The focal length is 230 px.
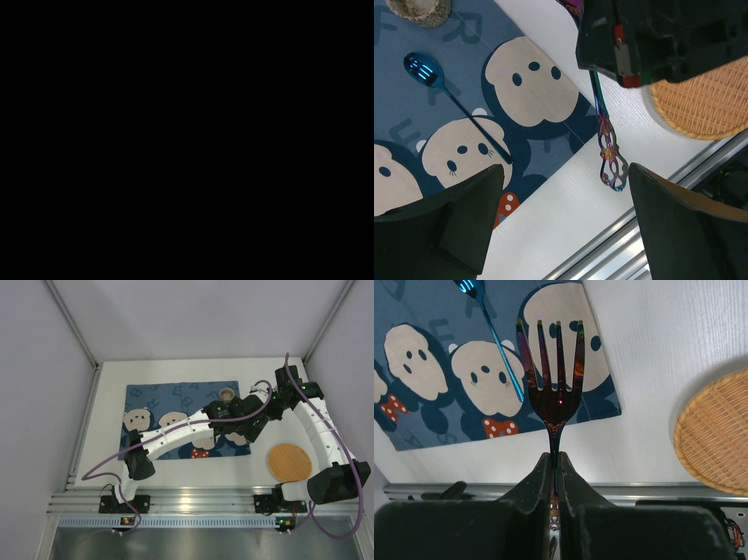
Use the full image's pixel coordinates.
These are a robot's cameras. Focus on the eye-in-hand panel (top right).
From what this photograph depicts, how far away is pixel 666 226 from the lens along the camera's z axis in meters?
0.093

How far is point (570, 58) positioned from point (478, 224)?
27.8 centimetres

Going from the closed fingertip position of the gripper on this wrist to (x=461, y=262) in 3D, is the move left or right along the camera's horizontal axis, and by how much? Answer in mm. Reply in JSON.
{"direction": "left", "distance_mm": 42}

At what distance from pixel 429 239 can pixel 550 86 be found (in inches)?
11.28

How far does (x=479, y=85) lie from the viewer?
334 mm

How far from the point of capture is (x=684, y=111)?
325 millimetres

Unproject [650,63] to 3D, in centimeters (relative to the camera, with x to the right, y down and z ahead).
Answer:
(2.4, -2.2, 6.4)

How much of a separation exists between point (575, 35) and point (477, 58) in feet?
0.479

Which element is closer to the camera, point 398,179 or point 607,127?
point 607,127

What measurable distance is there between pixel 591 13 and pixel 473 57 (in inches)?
10.29

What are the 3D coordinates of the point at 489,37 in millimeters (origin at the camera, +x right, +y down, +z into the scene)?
(-106, -148, 325)

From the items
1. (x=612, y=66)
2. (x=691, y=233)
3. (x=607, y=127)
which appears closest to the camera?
(x=691, y=233)

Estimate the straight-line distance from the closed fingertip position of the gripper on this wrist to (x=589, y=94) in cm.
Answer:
21.1

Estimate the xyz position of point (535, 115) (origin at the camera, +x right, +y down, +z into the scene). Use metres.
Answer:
(-0.042, -0.037, 0.340)

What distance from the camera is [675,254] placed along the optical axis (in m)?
0.086

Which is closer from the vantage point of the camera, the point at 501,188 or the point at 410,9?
the point at 501,188

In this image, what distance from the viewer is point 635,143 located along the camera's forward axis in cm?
34.8

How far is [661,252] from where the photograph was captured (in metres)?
0.099

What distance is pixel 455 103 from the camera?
338mm

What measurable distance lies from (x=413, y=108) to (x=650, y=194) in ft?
1.178

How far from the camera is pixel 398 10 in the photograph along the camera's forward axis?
292 mm

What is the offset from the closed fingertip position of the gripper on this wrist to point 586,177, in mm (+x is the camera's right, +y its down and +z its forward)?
(35, 38, 205)

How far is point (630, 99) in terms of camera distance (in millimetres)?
339

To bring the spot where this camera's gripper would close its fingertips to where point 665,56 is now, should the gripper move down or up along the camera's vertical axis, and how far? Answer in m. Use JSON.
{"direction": "up", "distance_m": 0.042}

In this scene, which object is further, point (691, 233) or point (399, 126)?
point (399, 126)

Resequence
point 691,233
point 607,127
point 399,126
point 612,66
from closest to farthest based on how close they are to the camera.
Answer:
point 691,233 → point 612,66 → point 607,127 → point 399,126

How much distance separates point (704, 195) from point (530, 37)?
357 millimetres
